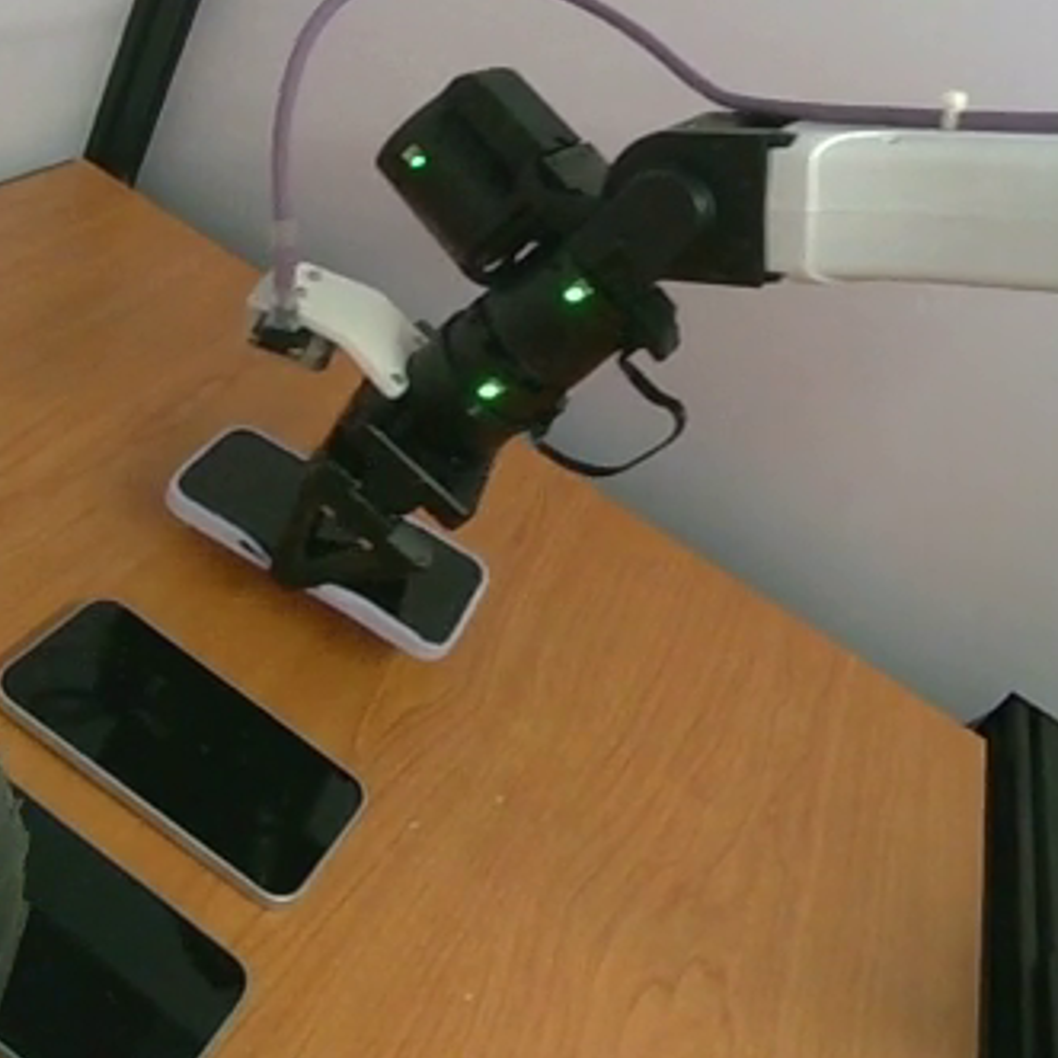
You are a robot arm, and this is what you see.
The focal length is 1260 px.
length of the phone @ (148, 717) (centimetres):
14.6
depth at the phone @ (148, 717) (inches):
19.9
